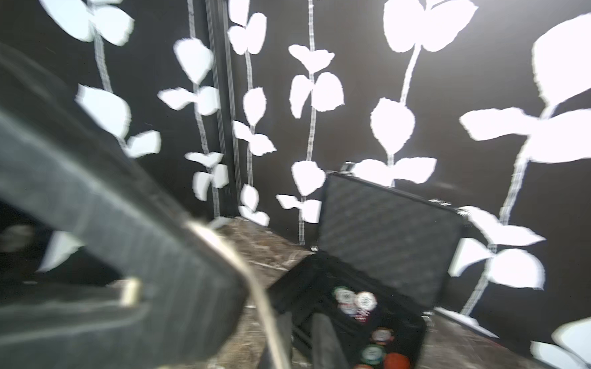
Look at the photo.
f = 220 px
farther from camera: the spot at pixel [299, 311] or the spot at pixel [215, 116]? The spot at pixel [215, 116]
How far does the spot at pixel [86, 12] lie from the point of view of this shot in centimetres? About 45.2 cm
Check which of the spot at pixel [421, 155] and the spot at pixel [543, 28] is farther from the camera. The spot at pixel [421, 155]
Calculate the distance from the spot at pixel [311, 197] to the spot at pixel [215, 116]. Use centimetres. About 38.3 cm
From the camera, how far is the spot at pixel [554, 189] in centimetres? About 34.7 cm
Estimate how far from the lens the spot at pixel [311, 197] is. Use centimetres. About 63.7 cm
